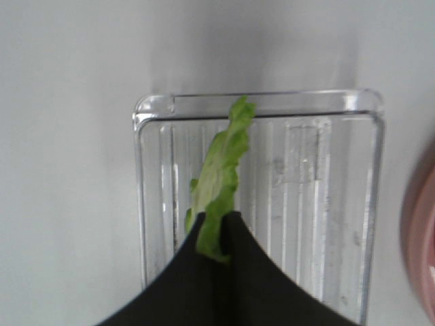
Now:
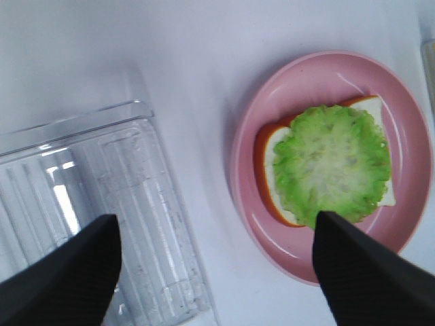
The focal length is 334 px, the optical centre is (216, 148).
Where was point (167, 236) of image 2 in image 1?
[320, 247]
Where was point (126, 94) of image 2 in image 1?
[330, 80]
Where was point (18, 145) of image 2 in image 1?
[208, 106]
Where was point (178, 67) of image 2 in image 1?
[398, 62]
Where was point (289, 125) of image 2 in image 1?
out of view
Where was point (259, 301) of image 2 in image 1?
out of view
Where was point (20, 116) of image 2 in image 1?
[219, 76]
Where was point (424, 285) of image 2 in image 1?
on the gripper
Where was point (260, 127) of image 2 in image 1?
out of view
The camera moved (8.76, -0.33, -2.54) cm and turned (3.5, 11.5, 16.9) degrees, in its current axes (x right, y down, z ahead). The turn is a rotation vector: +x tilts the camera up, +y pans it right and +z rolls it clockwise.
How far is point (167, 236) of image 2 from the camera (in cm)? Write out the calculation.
Match in image 1: (320, 247)
Lens distortion: small
With the camera's turn undone = (320, 247) rotated by (-3.5, -11.5, -16.9) degrees = (278, 240)
Shift in x = 278 - 167 = 111 px
Pixels from centre = 278 - 216 = 62 px
Depth = (focal length * move right - pixels from centre * move ahead) / shift = (334 * 8.76 - 62 * (-2.54)) / 111 = (2925.84 - (-157.48)) / 111 = 3083.32 / 111 = 27.8 cm
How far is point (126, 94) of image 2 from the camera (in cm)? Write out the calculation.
Match in image 1: (330, 80)
Lens distortion: small
With the camera's turn undone = (330, 80) rotated by (-3.5, -11.5, -16.9) degrees = (239, 84)
Shift in x = 239 - 126 = 113 px
Pixels from centre = 239 - 216 = 23 px
Depth = (focal length * move right - pixels from centre * move ahead) / shift = (334 * 8.76 - 23 * (-2.54)) / 113 = (2925.84 - (-58.42)) / 113 = 2984.26 / 113 = 26.4 cm
